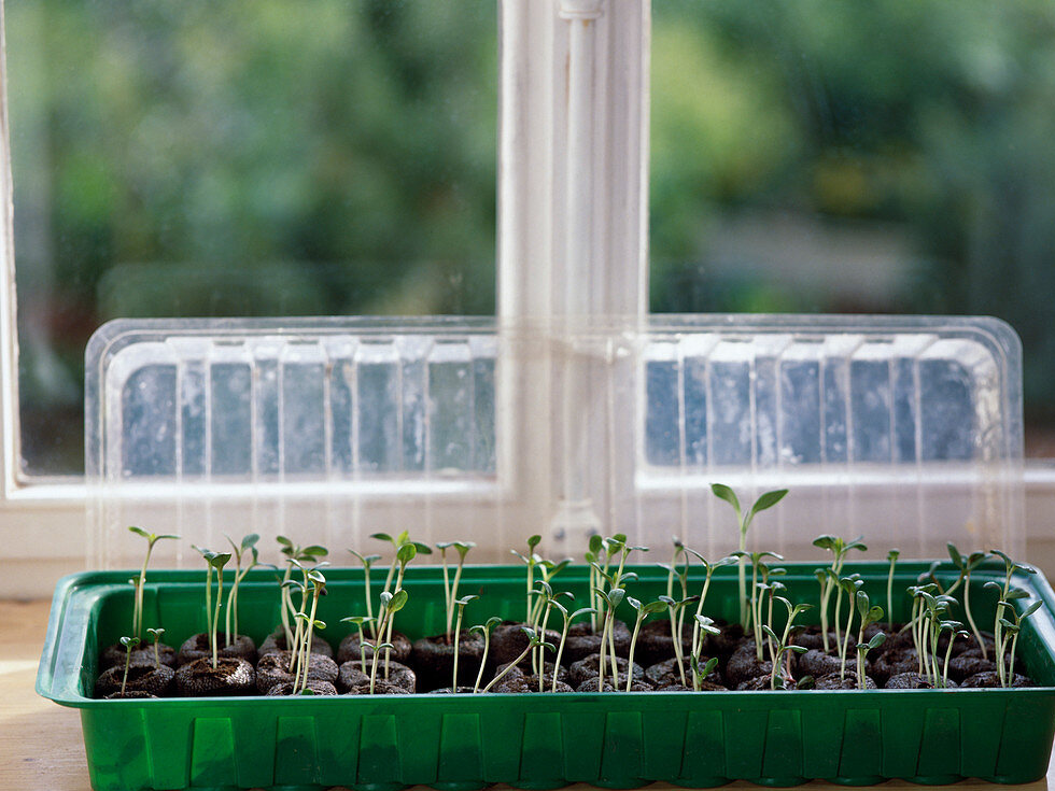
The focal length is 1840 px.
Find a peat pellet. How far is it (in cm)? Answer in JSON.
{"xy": [215, 677], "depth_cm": 89.2}
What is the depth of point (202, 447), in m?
1.120
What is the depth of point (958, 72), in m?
1.175
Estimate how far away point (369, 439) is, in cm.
113.4
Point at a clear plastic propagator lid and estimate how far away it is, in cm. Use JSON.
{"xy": [556, 436], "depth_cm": 114.0}
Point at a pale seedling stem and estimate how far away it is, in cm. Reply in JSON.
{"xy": [143, 577], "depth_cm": 96.8}
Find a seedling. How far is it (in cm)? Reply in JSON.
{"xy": [614, 593], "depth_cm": 91.3}
